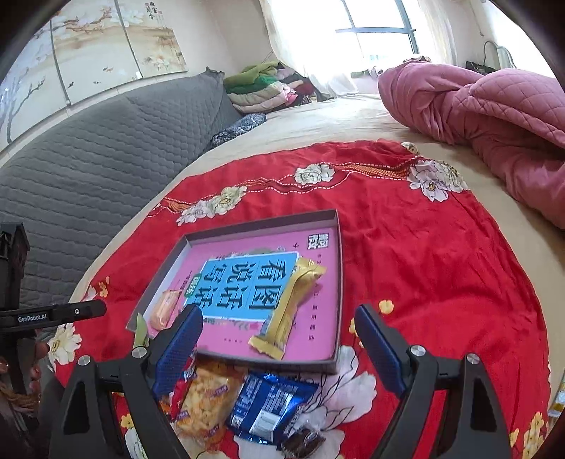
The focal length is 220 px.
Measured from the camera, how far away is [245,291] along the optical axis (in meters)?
0.288

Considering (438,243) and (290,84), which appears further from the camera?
(290,84)

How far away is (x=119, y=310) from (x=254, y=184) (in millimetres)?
433

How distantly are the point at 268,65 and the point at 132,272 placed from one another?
6.670ft

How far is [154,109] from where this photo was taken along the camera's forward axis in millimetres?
859

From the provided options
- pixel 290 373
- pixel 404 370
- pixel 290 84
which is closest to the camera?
pixel 404 370

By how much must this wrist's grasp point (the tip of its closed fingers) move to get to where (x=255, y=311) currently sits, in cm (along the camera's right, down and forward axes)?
(-3.1, 4.3, 12.9)

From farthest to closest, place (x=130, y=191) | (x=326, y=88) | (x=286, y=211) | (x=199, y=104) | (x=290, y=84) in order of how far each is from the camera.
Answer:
(x=326, y=88)
(x=290, y=84)
(x=199, y=104)
(x=130, y=191)
(x=286, y=211)

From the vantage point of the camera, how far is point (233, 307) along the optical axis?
27.2cm

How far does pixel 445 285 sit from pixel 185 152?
1260mm

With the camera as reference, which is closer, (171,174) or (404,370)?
(404,370)

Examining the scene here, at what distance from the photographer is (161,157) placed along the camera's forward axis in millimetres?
905

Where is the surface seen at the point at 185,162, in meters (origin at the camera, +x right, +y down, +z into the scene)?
(-0.520, -0.464, 1.053)

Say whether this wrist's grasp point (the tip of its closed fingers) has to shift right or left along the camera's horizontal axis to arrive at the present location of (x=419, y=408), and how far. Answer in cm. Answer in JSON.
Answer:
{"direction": "right", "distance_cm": 4.1}

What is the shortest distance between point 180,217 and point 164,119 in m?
0.817

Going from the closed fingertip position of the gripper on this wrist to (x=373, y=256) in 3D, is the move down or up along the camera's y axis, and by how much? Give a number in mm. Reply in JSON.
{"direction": "up", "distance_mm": 25}

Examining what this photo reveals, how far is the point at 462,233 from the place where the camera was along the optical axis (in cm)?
23.3

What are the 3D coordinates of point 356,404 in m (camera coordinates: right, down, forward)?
(0.065, 0.133, 0.140)

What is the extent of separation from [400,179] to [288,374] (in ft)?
1.277

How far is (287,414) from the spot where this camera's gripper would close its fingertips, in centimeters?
10.5

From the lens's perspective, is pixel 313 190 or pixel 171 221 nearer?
pixel 313 190

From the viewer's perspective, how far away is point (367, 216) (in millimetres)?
308

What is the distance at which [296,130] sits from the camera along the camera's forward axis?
2.837 feet

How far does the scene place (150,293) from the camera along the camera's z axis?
0.317 metres

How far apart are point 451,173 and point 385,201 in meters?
0.184

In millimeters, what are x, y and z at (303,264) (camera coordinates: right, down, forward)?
(27, 20, 252)

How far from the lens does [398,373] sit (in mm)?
61
